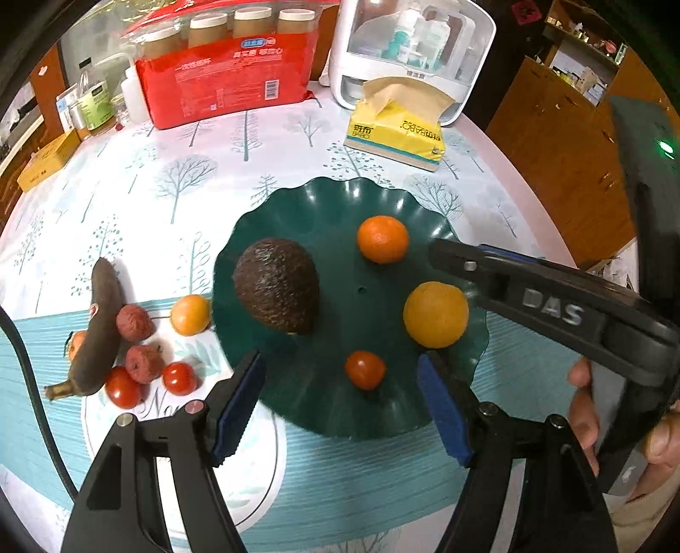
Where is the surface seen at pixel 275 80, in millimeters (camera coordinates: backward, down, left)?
(-314, -336, 102)

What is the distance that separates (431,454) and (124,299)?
31.0 cm

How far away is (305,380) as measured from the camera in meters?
0.181

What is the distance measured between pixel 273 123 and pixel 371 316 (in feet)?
1.085

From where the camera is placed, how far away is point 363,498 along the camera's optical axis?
15.4 cm

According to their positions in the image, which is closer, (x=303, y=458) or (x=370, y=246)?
(x=303, y=458)

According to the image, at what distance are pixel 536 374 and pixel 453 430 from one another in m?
0.244

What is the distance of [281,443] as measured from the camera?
0.167 metres

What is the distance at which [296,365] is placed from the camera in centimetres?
18.7

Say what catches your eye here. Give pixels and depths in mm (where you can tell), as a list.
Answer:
- avocado (278, 291): 164 mm
- green plate (323, 204): 251 mm
- blackened banana (95, 330)
- round table (263, 140): 314 mm

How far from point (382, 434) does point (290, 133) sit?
382 mm

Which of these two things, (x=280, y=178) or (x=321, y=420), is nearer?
(x=321, y=420)

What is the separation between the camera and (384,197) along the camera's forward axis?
259mm

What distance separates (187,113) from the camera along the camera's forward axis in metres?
0.301

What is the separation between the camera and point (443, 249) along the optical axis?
14.1 centimetres

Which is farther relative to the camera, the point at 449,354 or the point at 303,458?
the point at 449,354

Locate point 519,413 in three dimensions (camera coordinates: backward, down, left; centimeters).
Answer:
(-19.9, 12.9, -18.6)

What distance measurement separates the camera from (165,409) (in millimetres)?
159
